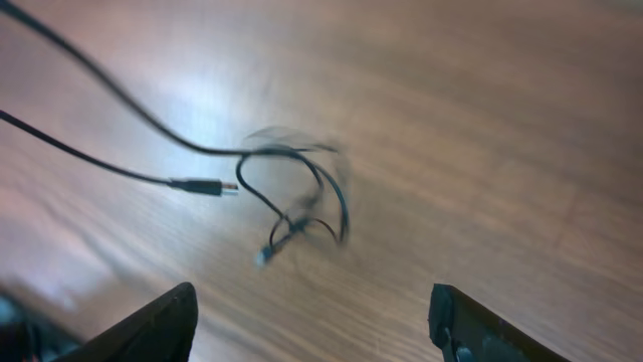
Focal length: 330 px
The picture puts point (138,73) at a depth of 521 millimeters.
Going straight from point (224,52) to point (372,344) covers 471 millimeters.
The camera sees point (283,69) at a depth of 500 millimeters.
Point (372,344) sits 387 millimeters from the camera.
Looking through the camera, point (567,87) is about 453 millimeters away.
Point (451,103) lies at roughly 462 millimeters from the camera.
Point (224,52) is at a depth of 518 millimeters.
